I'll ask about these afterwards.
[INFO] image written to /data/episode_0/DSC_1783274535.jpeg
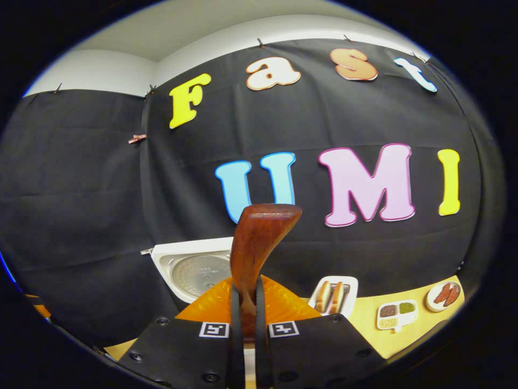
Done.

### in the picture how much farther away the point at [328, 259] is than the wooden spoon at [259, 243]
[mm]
Around 511 millimetres deeper.

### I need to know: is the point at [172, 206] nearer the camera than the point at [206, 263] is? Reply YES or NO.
NO.

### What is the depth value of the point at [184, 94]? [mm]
I'd say 710 millimetres.

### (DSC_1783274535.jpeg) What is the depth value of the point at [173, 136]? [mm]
736 millimetres, roughly.

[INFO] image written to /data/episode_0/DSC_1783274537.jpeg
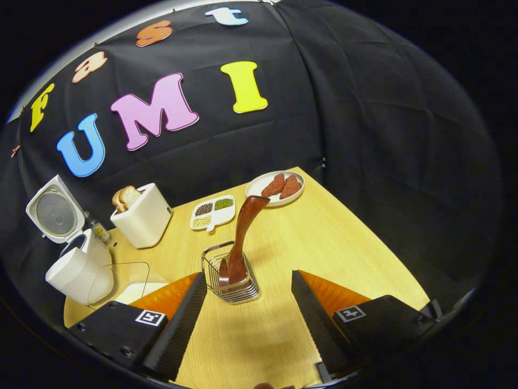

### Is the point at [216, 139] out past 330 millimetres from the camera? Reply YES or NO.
YES.

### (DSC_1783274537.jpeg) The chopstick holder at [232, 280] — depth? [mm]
That's 234 millimetres.

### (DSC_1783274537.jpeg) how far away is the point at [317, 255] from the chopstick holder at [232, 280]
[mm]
Roughly 189 millimetres.

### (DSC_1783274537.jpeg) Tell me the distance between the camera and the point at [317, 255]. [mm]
Somewhere near 327 millimetres.

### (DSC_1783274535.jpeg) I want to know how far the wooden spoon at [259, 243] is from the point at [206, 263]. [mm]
Roughly 310 millimetres.

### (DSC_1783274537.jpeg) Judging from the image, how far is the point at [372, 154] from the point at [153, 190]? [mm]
Roughly 867 millimetres in a straight line.

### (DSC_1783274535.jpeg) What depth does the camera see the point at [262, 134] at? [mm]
Maybe 648 millimetres.

